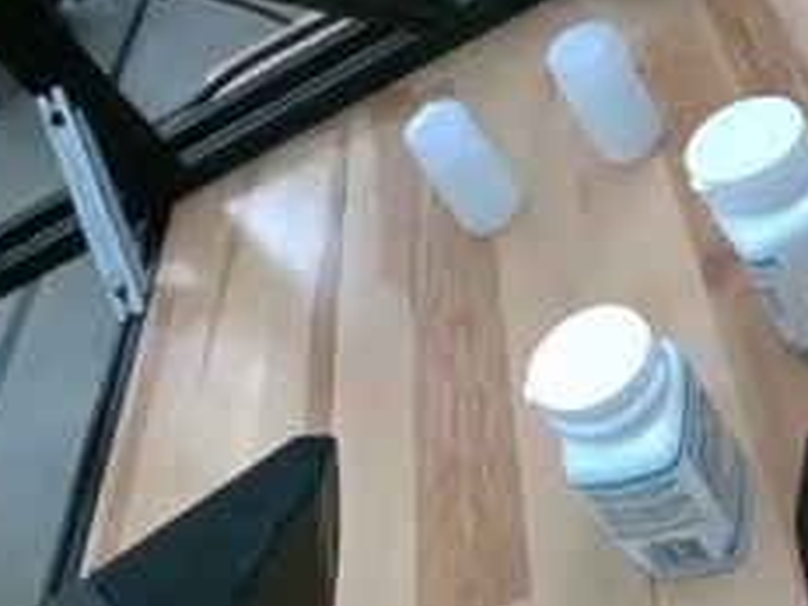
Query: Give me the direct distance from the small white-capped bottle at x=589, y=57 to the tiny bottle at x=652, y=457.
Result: 0.234 m
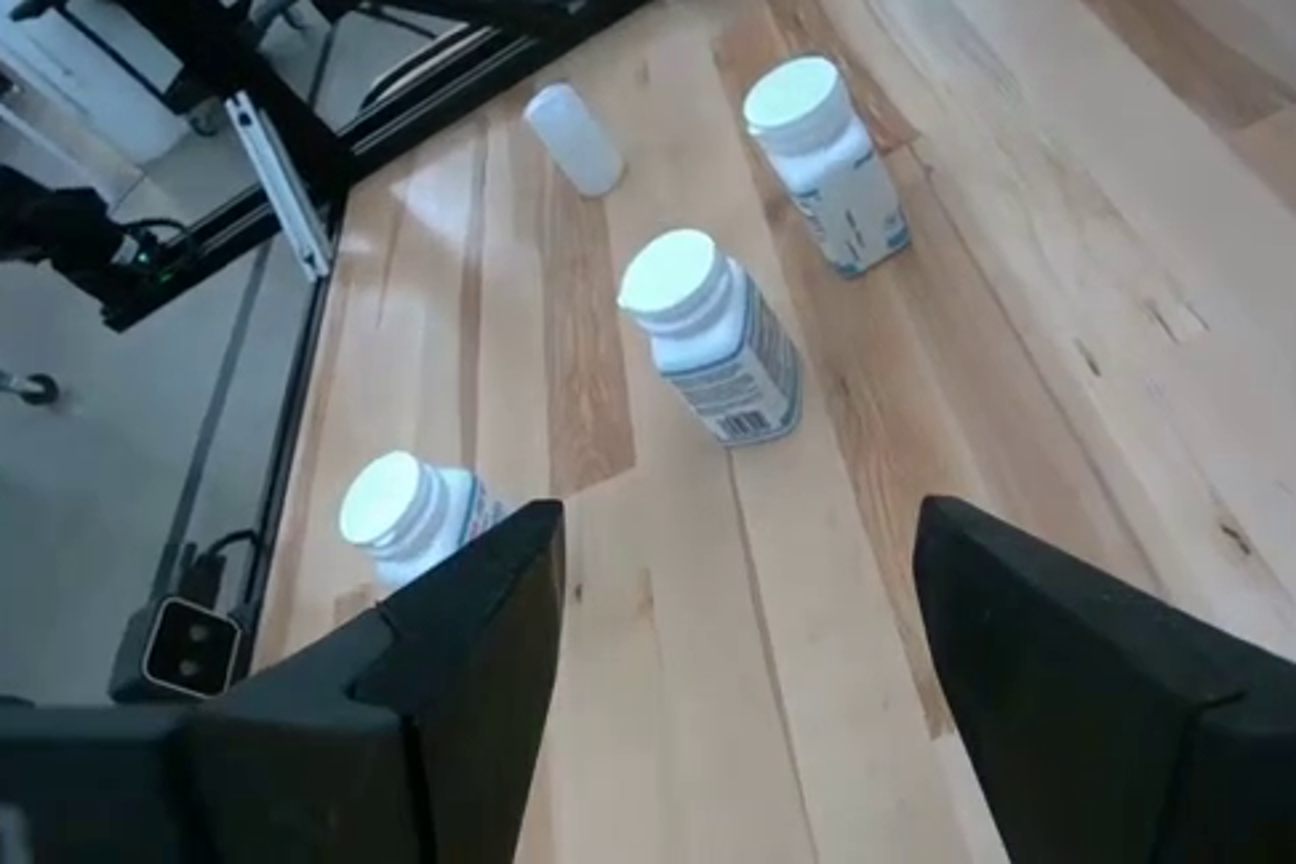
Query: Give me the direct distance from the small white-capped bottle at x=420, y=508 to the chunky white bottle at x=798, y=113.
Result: 0.208 m
